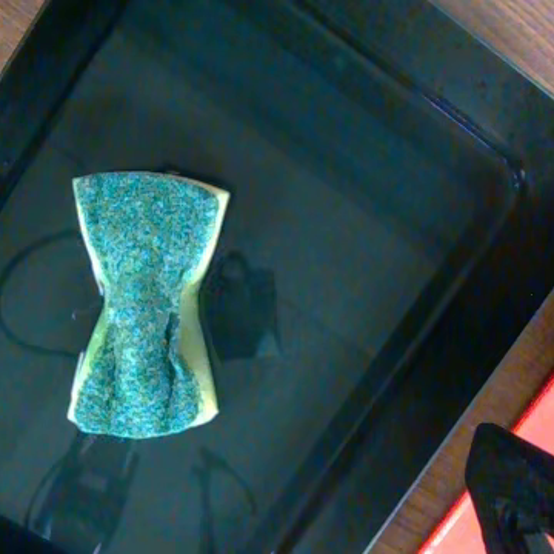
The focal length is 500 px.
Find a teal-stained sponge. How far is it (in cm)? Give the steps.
Pixel: (151, 214)
Edge pixels: (144, 438), (151, 173)
Size in the image = sqrt((151 - 144)^2 + (438 - 173)^2) = 265 px
Real size: about 9.2 cm
Distance from the camera = focal length * real size / size in the image = 500 * 9.2 / 265 = 17.4 cm
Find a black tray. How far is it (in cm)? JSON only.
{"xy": [414, 176], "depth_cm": 20.2}
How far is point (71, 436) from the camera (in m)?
0.203
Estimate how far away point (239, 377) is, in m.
0.206
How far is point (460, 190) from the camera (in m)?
0.205
